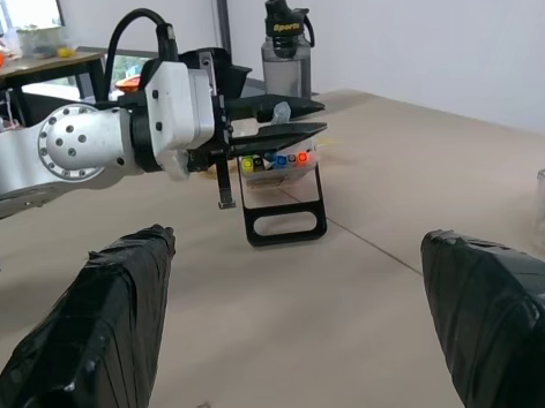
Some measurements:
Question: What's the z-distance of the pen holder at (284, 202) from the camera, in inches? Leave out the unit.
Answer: 17.5

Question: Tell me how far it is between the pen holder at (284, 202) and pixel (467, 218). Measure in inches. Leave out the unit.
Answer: 6.9

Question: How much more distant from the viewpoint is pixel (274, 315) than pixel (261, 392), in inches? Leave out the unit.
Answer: 2.5

